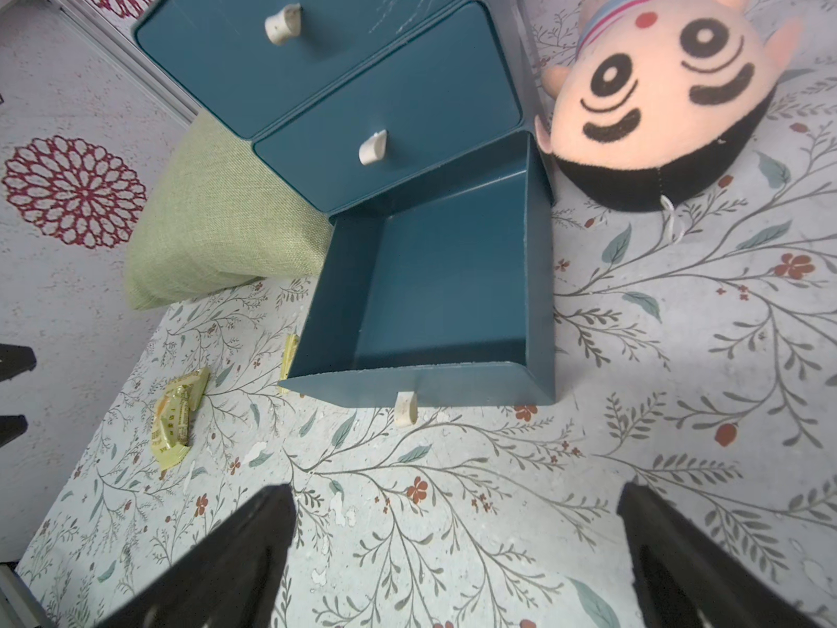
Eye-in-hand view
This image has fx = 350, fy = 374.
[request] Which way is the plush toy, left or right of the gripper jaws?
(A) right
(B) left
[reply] A
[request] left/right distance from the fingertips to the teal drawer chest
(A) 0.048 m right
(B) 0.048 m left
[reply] B
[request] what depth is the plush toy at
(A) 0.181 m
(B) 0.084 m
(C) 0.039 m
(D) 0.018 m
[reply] A
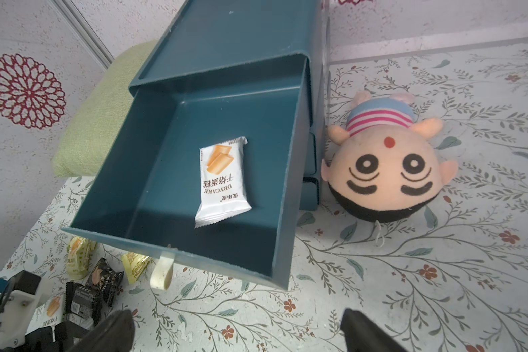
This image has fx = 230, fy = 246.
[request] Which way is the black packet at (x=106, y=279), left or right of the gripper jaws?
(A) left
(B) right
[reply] A
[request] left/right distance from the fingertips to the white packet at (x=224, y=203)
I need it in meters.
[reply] 0.012 m left
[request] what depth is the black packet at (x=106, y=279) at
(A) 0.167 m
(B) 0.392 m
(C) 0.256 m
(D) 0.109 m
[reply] B
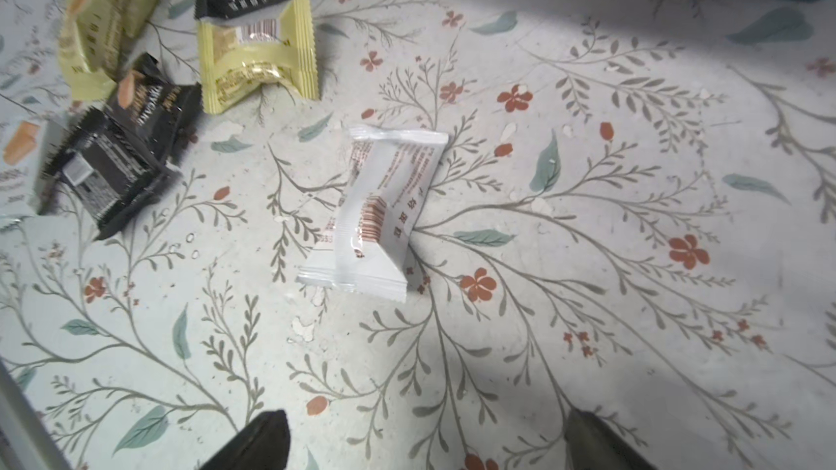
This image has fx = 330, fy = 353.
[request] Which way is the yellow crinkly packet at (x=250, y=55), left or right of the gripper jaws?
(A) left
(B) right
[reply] A
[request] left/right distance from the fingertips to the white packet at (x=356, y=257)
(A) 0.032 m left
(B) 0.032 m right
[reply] A
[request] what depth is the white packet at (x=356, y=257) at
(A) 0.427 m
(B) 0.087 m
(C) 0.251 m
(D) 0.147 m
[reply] D
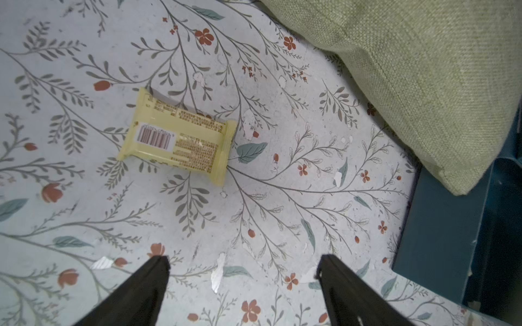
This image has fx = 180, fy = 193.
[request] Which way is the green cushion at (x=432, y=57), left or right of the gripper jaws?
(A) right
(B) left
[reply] A
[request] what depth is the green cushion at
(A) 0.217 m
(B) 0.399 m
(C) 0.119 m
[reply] C
